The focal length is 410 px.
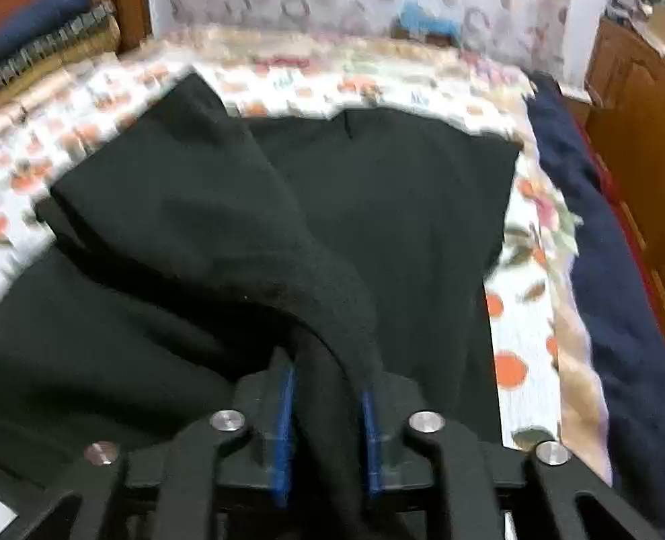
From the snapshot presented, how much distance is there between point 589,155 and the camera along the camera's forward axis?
0.836m

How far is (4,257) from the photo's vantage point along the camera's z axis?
242mm

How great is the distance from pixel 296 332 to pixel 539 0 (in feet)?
6.724

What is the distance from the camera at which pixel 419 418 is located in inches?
3.12

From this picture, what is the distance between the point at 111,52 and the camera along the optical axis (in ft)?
1.523

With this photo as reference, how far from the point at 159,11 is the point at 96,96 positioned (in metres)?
2.076

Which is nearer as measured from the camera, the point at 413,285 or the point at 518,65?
the point at 413,285

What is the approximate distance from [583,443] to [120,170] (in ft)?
1.647

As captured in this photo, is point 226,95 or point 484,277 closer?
point 484,277

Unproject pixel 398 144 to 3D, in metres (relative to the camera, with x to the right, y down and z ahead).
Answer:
(0.046, -0.087, 0.280)

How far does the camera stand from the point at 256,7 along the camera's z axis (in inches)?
71.63

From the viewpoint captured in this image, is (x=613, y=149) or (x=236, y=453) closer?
(x=236, y=453)

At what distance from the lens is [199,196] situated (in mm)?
198

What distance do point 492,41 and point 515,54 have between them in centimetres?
12.5

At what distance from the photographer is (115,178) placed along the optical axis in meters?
0.209

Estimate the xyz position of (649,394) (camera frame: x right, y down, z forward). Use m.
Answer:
(0.393, 0.164, 0.398)

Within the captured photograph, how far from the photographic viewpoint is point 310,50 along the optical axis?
118.3cm

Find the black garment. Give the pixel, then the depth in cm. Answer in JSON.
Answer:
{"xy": [211, 237], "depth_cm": 17.6}
